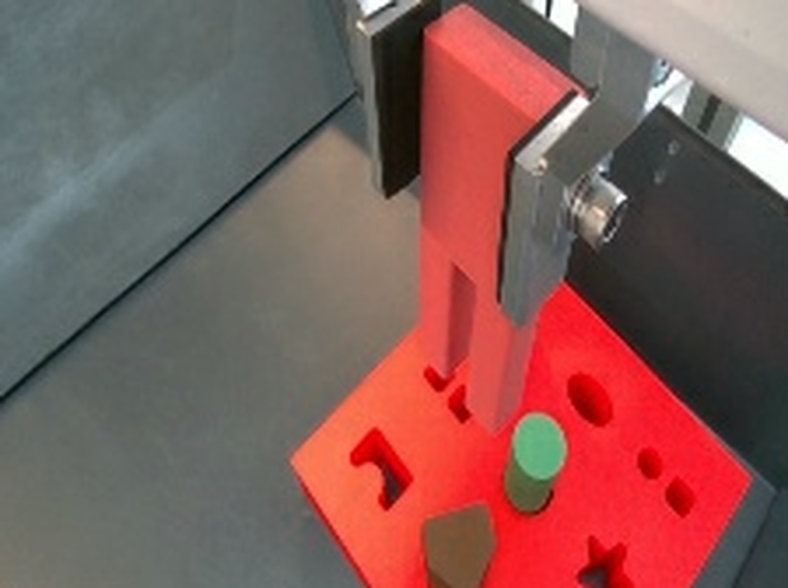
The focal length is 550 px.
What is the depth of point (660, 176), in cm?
40.7
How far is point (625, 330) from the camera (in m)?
0.477
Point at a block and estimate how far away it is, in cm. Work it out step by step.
Location: (460, 547)
Endpoints: (425, 558), (492, 558)
Span in the image = 492 - 425 = 67 px
Real span: about 3.7 cm
Depth = focal length * real span / span in the image = 550 * 3.7 / 67 = 30.4 cm
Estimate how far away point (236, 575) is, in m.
0.396
